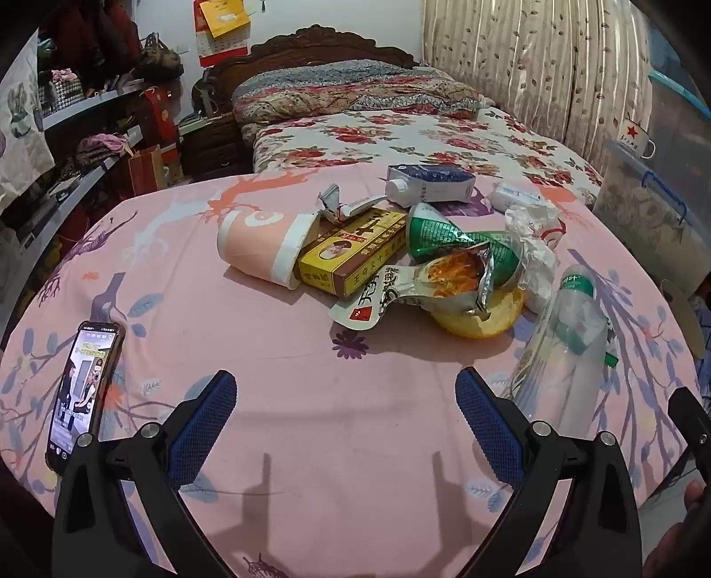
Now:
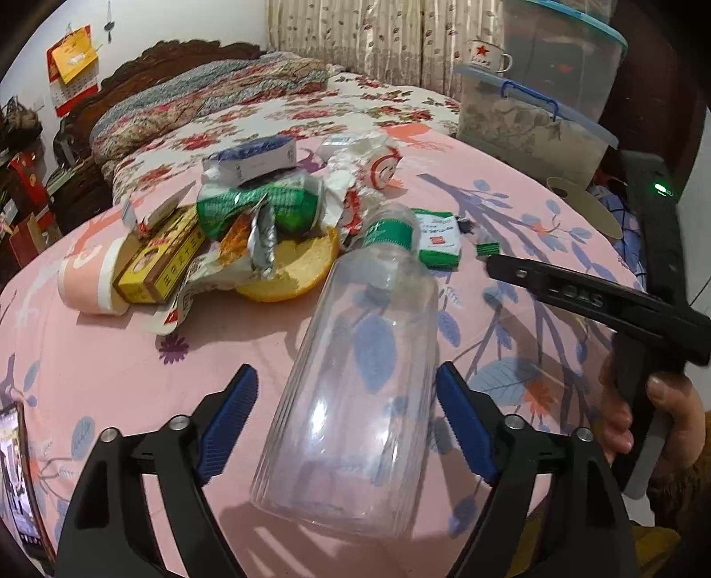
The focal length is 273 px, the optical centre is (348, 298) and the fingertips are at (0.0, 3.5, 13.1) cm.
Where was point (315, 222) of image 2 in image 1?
[511, 280]
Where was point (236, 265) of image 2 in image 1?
[460, 298]
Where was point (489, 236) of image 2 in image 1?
[612, 329]
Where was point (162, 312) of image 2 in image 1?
[344, 306]
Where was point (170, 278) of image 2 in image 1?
[360, 278]
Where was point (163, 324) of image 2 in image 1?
[348, 318]
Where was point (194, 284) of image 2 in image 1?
[404, 297]
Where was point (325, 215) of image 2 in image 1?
[522, 277]
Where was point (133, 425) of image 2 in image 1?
[290, 407]
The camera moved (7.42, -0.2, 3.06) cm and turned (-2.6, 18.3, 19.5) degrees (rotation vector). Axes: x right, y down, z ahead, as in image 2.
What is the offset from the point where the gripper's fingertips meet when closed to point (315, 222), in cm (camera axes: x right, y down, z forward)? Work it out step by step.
Same point in image 1: (511, 280)
Lens distortion: too large to triangulate
Estimated depth ≈ 20.8 cm
Right of the camera = (x - centre x) * depth / focal length = (315 - 348) * 20.8 / 273 = -2.5 cm
Down from the camera = (y - centre y) * depth / focal length = (222 - 298) * 20.8 / 273 = -5.8 cm
From the fingertips = (right, down, depth) - fingertips = (-2.5, -5.8, 20.8) - (0.0, 3.5, 13.1) = (-2.5, -9.3, 7.7) cm
Between the fingers? no
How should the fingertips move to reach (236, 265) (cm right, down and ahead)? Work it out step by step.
Same point in image 1: (460, 298)
Lens distortion: too large to triangulate
Estimated depth ≈ 14.3 cm
Right of the camera ≈ -6.3 cm
Down from the camera ≈ -1.9 cm
From the fingertips = (right, down, depth) - fingertips = (-6.3, -1.9, 14.3) - (0.0, 3.5, 13.1) = (-6.3, -5.4, 1.2) cm
Between the fingers? no
